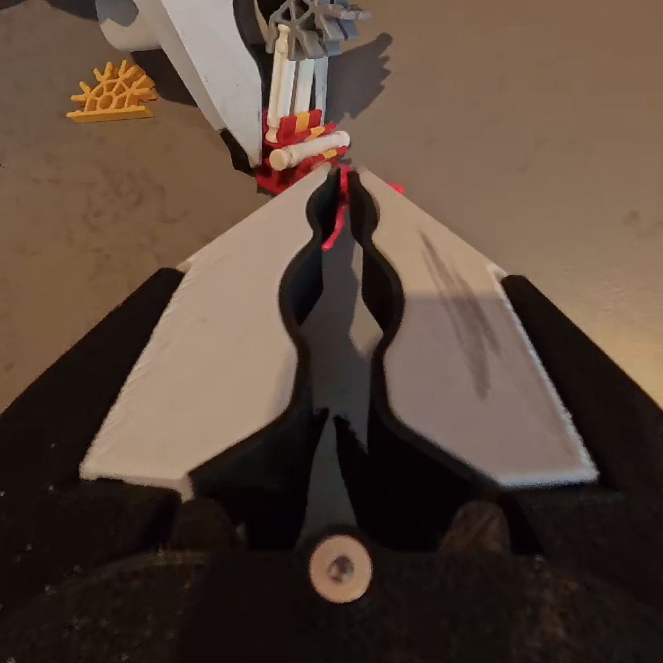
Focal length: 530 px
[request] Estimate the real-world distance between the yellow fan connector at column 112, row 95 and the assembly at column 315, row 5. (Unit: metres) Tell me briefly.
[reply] approx 0.113 meters
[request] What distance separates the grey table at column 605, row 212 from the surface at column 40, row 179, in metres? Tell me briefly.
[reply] Close to 0.207 meters.
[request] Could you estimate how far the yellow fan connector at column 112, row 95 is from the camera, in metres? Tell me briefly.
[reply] About 0.197 meters.
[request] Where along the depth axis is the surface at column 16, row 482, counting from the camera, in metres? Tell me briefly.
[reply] 0.068 meters, roughly.
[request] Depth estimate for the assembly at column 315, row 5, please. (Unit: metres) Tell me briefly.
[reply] I'd estimate 0.120 meters.
